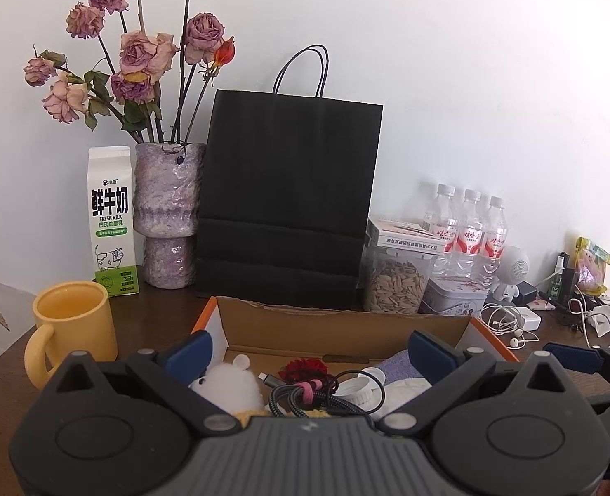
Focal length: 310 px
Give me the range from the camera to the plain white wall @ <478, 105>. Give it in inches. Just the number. 19.9
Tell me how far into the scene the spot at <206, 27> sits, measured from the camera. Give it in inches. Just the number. 12.3
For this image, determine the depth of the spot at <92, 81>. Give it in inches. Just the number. 14.1
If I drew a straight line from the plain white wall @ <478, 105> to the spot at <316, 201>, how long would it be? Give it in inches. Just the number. 16.0
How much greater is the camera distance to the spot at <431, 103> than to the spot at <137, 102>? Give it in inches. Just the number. 6.1
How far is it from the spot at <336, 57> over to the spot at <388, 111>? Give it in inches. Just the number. 5.5
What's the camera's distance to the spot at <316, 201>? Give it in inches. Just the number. 17.6
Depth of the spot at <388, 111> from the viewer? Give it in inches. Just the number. 20.3
